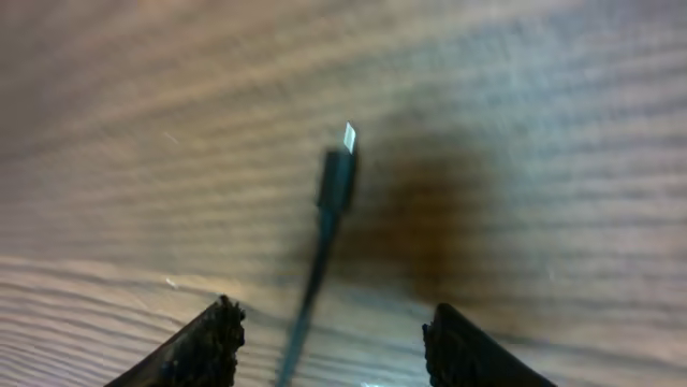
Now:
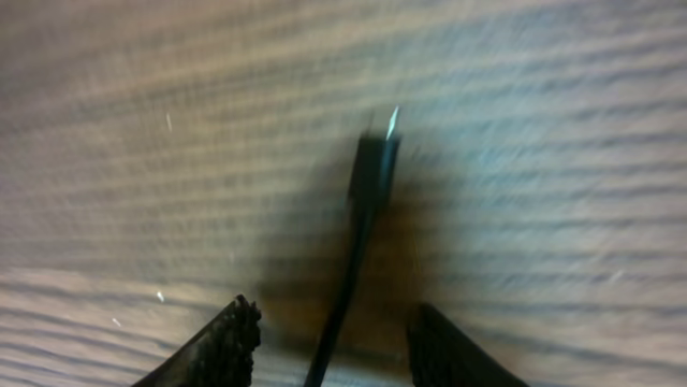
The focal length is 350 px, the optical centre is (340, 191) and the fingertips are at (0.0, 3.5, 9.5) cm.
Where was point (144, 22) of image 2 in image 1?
[151, 48]
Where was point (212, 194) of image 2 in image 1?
[216, 199]
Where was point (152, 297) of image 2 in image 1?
[168, 285]
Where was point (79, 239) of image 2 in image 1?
[108, 236]
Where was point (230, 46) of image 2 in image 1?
[232, 66]
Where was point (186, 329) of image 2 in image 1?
[195, 311]
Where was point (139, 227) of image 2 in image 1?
[155, 227]
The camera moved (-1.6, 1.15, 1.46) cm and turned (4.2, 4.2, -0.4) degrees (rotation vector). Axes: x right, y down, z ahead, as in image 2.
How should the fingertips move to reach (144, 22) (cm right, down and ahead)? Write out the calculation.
Same point in image 1: (151, 48)
Lens distortion: small
Corrected for the turn = (151, 48) rotated by (-4.2, -4.2, 0.4) degrees = (123, 70)
Disparity in y = 70 - 22 = 48 px
Pixels from centre = 70 - 191 = -121 px
Depth = (focal length * move down - pixels from centre * move ahead) / disparity = (350 * 1.15 - (-121) * 1.46) / 48 = (402.5 - (-176.66)) / 48 = 579.16 / 48 = 12.1 cm
Right of the camera = (x - centre x) * depth / focal length = (144 - 340) * 12.1 / 350 = -6.8 cm
Down from the camera = (y - centre y) * depth / focal length = (22 - 191) * 12.1 / 350 = -5.8 cm
From the fingertips = (right, down, depth) - fingertips = (-6.8, -5.8, 12.1) - (0.0, 3.5, 9.5) = (-6.8, -9.3, 2.6) cm
If I closed now, would that point be between the fingertips? no
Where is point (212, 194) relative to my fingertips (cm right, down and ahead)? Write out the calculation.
Same point in image 1: (216, 199)
Lens distortion: small
Corrected for the turn = (216, 199) rotated by (-4.2, -4.2, 0.4) degrees = (186, 224)
Disparity in y = 224 - 194 = 30 px
Pixels from centre = 224 - 191 = 33 px
Depth = (focal length * move down - pixels from centre * move ahead) / disparity = (350 * 1.15 - 33 * 1.46) / 30 = (402.5 - 48.18) / 30 = 354.32 / 30 = 11.8 cm
Right of the camera = (x - centre x) * depth / focal length = (212 - 340) * 11.8 / 350 = -4.3 cm
Down from the camera = (y - centre y) * depth / focal length = (194 - 191) * 11.8 / 350 = 0.1 cm
From the fingertips = (right, down, depth) - fingertips = (-4.3, 0.1, 11.8) - (0.0, 3.5, 9.5) = (-4.3, -3.4, 2.3) cm
If I closed now, would that point be between the fingertips? no
